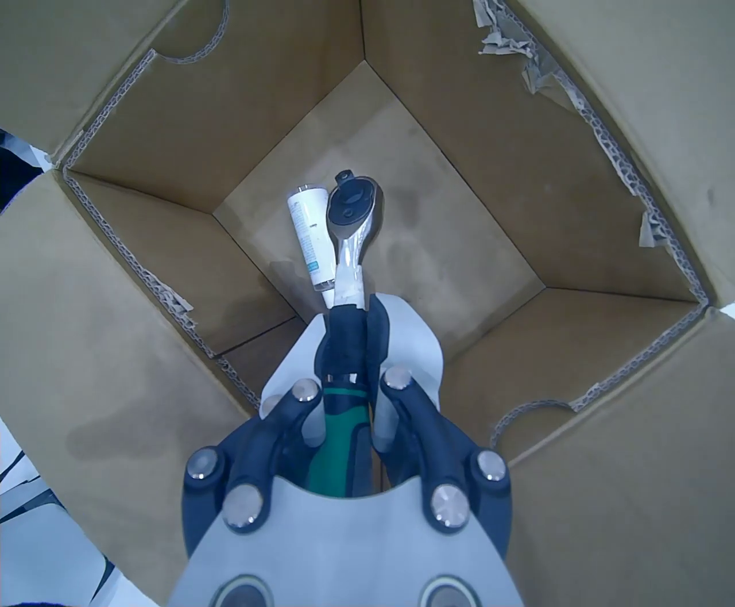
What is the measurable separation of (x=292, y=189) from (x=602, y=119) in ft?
0.824

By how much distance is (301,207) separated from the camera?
0.252 meters

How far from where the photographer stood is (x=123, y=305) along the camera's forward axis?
14.6 cm

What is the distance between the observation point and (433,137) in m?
0.258

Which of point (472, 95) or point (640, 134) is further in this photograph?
point (472, 95)

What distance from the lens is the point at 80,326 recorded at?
0.144 metres

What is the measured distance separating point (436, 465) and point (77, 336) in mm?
190

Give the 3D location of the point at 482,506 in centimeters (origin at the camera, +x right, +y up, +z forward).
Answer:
(2.8, -4.6, 6.2)

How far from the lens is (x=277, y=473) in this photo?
0.071 metres

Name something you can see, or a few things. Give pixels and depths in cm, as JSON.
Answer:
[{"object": "wrench", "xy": [349, 218], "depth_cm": 14.0}, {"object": "white bottle", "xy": [309, 236], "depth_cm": 25.5}, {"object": "box", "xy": [171, 144], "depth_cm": 19.5}]

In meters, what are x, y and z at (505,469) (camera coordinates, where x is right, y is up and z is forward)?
(0.036, -0.041, 0.067)

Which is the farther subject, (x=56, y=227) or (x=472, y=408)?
(x=472, y=408)

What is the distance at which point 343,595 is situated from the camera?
48mm

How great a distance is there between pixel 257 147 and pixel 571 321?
0.313 m

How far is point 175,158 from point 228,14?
0.110 meters

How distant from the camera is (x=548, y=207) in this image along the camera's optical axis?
0.611 ft

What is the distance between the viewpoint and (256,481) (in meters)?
0.062
